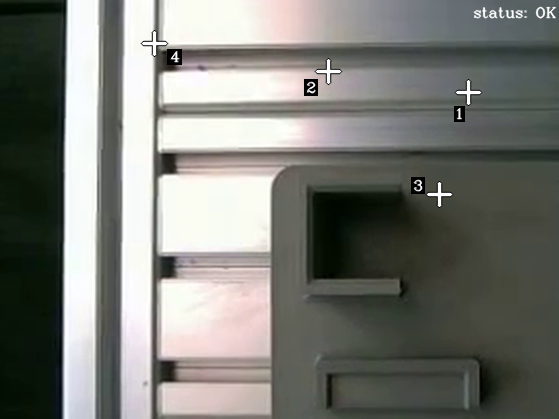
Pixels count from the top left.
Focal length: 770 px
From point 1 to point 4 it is 0.12m.
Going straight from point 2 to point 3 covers 0.06m.
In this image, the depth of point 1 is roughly 0.29m.
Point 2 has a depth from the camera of 0.30m.
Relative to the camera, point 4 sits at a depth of 0.31m.
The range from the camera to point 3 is 0.28m.
